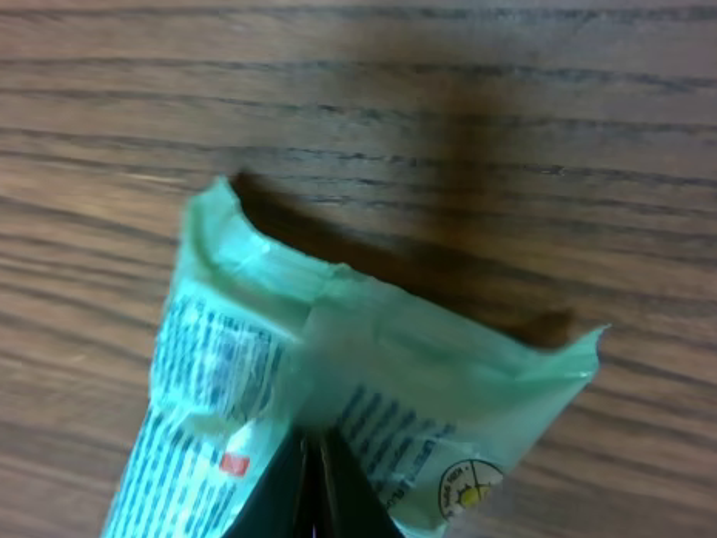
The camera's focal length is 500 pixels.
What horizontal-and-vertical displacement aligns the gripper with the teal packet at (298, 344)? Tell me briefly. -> 0.3 centimetres left and 2.1 centimetres up should do it.
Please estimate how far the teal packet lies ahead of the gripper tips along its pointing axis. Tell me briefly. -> It's 0.7 centimetres.
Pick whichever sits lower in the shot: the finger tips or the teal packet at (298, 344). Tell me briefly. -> In the shot, the finger tips appear lower than the teal packet at (298, 344).
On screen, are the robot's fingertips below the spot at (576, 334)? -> Yes.
